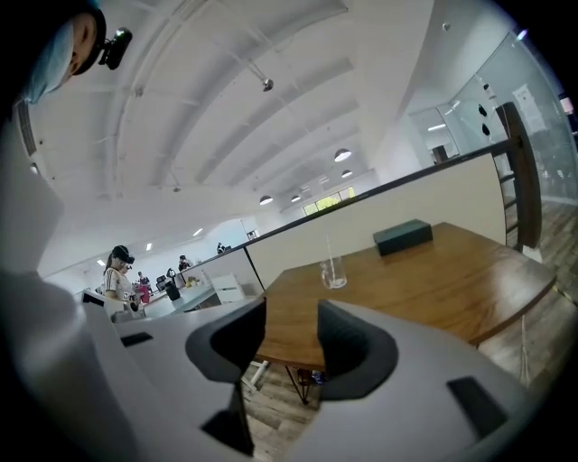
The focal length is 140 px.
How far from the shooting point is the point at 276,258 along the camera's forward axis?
0.943 meters

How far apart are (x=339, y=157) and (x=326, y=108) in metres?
1.444

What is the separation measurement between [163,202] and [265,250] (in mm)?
4319

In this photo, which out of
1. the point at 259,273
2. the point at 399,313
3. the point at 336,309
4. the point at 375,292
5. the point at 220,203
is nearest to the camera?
the point at 336,309

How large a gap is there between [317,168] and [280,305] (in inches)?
222.56

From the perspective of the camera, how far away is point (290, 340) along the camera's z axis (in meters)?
0.309

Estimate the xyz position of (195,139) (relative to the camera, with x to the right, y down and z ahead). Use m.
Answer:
(-2.172, -2.102, 2.414)

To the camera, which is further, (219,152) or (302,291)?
(219,152)

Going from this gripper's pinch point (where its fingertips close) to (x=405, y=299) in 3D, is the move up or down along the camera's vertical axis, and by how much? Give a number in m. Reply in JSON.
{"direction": "down", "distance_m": 0.122}

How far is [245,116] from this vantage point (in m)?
2.554

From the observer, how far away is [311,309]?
1.356 ft

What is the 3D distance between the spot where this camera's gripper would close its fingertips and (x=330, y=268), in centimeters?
39.2

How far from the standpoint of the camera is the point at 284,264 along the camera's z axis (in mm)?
927

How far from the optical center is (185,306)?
948mm

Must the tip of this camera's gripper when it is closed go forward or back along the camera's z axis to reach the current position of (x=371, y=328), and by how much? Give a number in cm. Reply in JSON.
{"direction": "back", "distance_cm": 5.1}

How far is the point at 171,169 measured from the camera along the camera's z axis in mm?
2679

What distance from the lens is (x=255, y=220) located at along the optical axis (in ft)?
17.314

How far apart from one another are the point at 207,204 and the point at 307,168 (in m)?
4.134

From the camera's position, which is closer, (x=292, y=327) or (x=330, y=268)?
(x=292, y=327)

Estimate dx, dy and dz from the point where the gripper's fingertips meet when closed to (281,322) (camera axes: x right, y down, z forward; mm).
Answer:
(-22, 251, 293)

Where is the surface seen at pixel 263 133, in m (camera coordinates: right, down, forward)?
(-0.736, -2.685, 3.243)

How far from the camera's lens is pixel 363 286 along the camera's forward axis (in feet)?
1.334

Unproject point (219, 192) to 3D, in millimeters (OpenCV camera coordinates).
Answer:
(-2569, -1395, 4578)

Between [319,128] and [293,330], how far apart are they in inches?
190.73

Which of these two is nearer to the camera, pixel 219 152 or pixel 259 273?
pixel 259 273

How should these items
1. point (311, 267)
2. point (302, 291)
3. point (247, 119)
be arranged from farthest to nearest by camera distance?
point (247, 119) > point (311, 267) > point (302, 291)

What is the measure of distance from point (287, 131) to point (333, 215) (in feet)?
13.022
